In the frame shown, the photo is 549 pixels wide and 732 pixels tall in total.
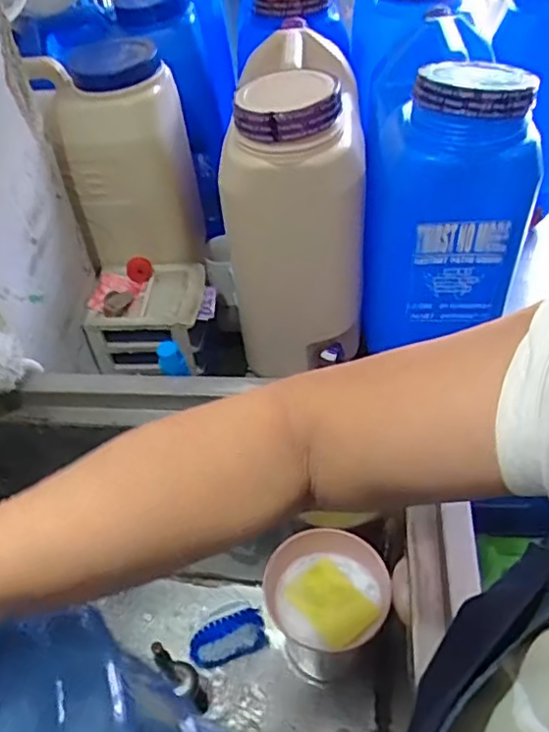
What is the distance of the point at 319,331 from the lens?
865 mm

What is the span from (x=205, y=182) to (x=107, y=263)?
22.3cm

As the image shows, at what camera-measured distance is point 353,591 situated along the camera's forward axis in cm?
76.7

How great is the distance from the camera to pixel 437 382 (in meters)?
0.271

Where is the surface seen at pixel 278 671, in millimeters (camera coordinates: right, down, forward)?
(5, 414, 832)

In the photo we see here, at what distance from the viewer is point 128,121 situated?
812mm

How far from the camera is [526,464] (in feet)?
0.807

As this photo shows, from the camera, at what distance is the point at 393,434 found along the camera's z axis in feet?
0.904

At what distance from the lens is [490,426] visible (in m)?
0.255

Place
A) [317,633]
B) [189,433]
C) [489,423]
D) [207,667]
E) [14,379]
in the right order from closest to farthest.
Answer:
1. [489,423]
2. [189,433]
3. [14,379]
4. [317,633]
5. [207,667]

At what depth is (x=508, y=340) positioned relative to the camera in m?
0.262

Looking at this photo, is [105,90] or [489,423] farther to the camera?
[105,90]

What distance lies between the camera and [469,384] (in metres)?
0.263

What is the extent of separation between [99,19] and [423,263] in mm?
682

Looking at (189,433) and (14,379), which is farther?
(14,379)

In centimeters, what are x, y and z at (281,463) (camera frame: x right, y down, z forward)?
(0.3, 4.9, 30.9)

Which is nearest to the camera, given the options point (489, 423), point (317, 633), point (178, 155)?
point (489, 423)

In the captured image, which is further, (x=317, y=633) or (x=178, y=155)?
(x=178, y=155)

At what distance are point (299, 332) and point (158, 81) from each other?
1.245 feet

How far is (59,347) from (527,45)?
766 mm

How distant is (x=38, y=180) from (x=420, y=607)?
0.629 metres

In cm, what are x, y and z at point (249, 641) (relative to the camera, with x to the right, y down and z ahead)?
(-3.4, 37.4, 83.5)
